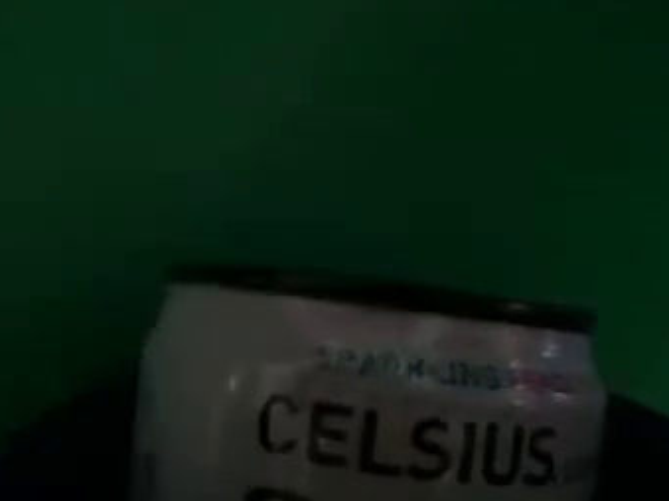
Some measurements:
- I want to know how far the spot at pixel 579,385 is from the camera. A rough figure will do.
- Maybe 75 mm.
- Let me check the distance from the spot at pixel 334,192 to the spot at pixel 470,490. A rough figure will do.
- Looks like 60 mm.
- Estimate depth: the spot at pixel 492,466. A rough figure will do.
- Estimated at 68 mm.
